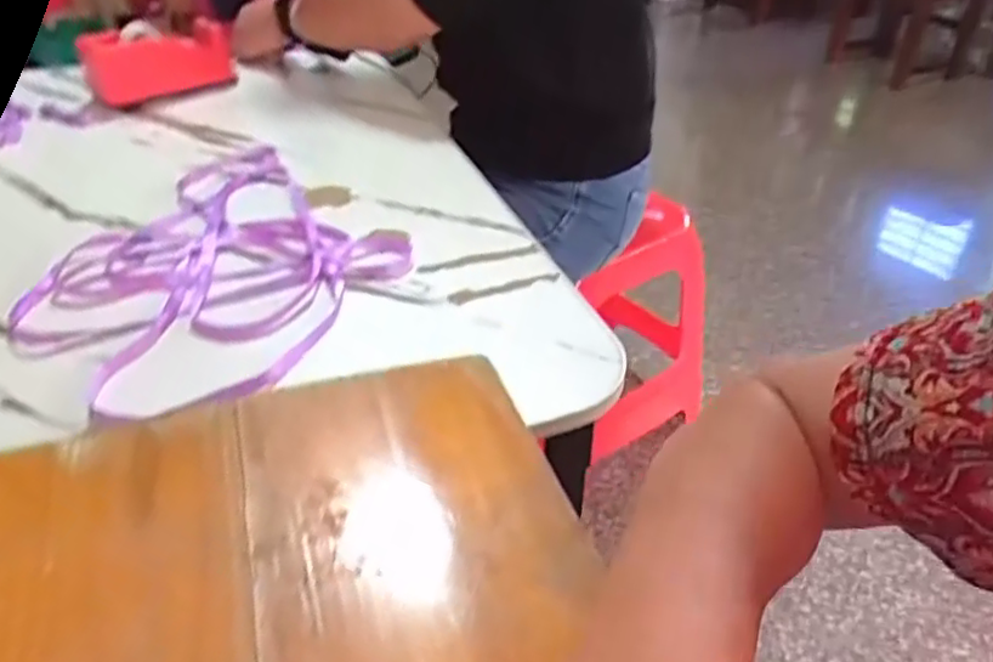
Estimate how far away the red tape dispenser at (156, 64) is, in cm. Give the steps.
Edge pixels: (85, 75), (230, 48)
Actual size ~ 17.2 cm
Size in the image = sqrt((230 - 85)**2 + (75 - 48)**2) = 147 px
Focal length ~ 750 px
Distance from the camera = focal length * actual size / size in the image = 750 * 17.2 / 147 = 87.8 cm
